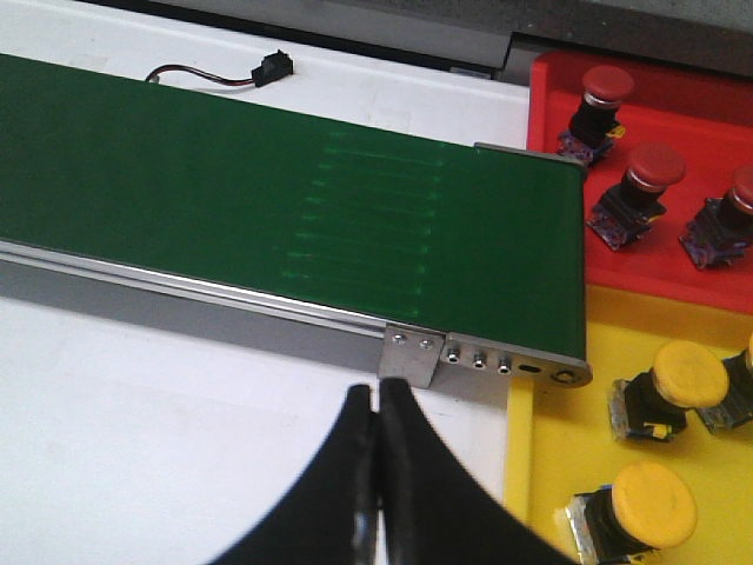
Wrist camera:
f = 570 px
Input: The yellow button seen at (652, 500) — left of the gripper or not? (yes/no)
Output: no
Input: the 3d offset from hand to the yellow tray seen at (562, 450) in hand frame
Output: Shift 11.2 centimeters to the right, 15.4 centimeters down and 18.9 centimeters forward.
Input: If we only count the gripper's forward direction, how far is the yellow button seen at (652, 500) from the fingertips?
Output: It's 10.8 centimeters.
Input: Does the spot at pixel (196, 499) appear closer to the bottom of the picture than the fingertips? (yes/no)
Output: Yes.
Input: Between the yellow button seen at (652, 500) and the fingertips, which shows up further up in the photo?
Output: The fingertips are further up in the photo.
